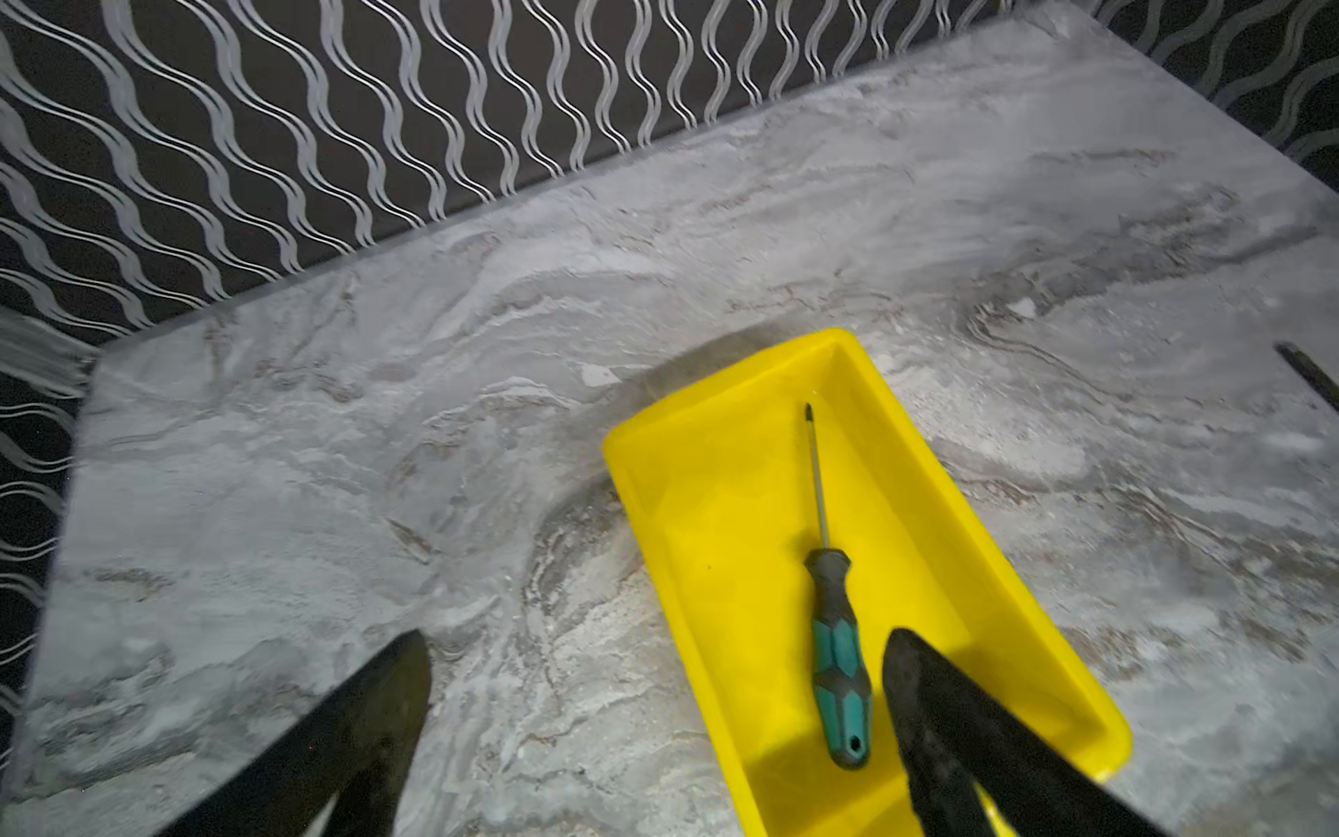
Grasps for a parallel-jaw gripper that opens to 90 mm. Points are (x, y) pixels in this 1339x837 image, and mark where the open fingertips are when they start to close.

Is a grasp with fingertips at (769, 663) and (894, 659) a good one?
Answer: Yes

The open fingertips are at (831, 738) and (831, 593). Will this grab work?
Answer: No

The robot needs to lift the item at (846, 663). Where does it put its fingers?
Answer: [[792, 646], [873, 653]]

